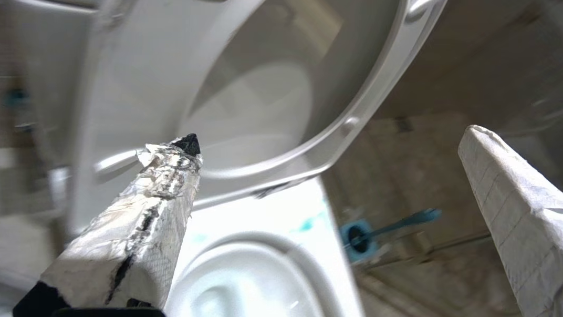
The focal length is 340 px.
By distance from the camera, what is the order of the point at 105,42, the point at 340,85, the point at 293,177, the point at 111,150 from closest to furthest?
the point at 105,42
the point at 111,150
the point at 340,85
the point at 293,177

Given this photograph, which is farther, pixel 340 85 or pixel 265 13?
pixel 340 85

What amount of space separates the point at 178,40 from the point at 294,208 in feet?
1.17

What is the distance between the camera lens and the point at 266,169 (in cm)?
49.9

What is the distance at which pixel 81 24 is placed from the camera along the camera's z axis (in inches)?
10.63

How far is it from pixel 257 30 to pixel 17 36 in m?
0.19

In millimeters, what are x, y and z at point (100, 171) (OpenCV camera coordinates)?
(-175, 12, 339)

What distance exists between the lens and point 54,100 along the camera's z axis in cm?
32.4

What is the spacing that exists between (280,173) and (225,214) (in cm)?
10.3

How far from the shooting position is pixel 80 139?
300 millimetres

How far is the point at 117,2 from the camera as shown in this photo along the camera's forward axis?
234 millimetres

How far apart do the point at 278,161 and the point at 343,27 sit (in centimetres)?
21.8

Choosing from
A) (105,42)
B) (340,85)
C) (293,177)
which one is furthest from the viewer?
(293,177)

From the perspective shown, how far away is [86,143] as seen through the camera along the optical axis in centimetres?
30.6

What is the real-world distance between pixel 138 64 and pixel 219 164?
19.9cm

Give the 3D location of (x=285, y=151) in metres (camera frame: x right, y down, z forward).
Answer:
(0.008, -0.011, 0.504)

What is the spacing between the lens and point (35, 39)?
269 mm

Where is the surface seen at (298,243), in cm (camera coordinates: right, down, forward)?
(2.8, 13.5, 54.1)

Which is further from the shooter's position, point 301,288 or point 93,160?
point 301,288

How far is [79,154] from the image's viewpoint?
311 mm

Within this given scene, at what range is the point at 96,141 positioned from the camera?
31.2 cm

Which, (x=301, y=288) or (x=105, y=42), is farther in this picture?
(x=301, y=288)

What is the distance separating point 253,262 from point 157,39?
1.103ft
